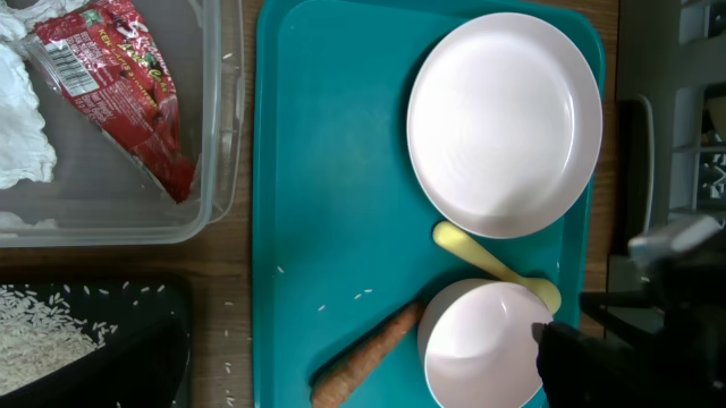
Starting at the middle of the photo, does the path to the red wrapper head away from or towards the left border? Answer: towards
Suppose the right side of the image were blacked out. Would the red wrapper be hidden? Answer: no
